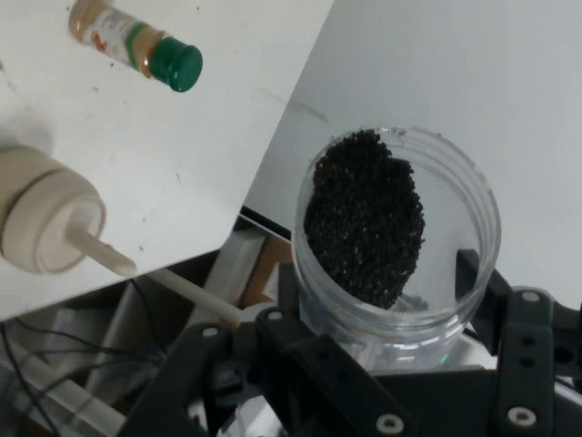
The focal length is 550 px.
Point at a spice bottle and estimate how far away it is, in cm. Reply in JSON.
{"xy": [122, 36], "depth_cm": 41.2}
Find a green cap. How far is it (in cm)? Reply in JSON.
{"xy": [176, 61], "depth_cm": 40.0}
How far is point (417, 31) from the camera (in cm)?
104.8
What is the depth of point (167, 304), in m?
1.55
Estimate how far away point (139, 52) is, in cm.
40.9
